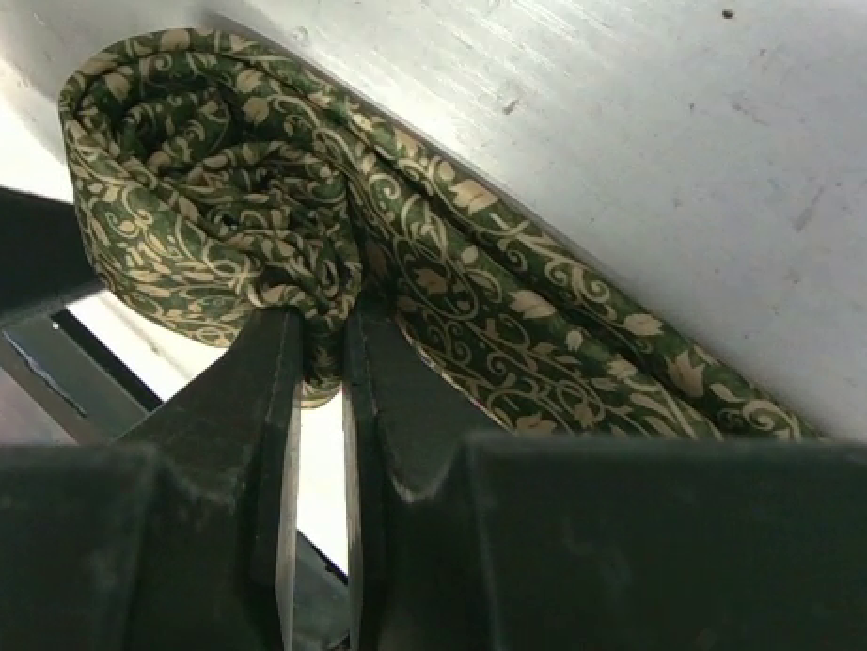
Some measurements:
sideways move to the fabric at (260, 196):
1.1 centimeters left
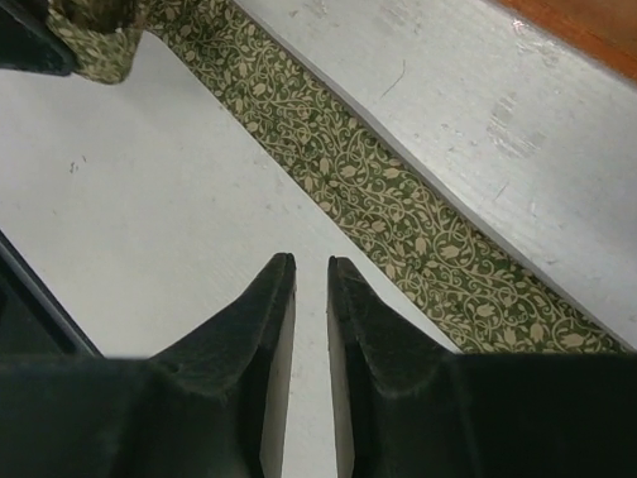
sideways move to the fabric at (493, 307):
7.8 centimeters right
